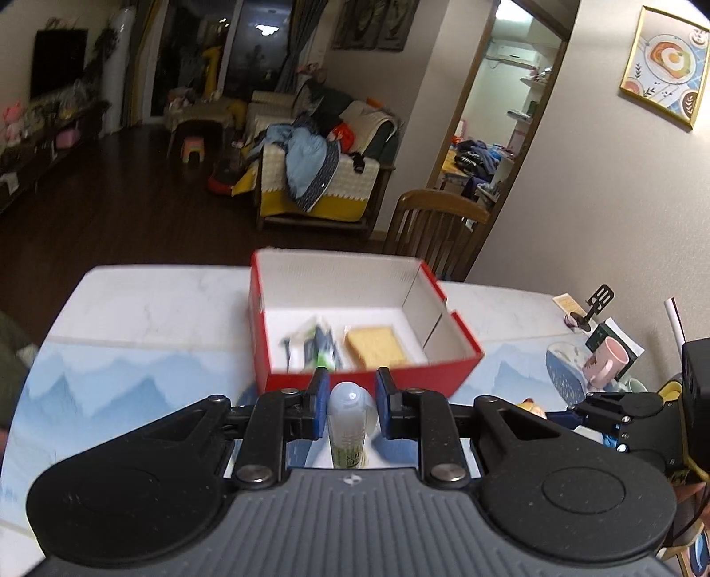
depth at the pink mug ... 21.4 inches
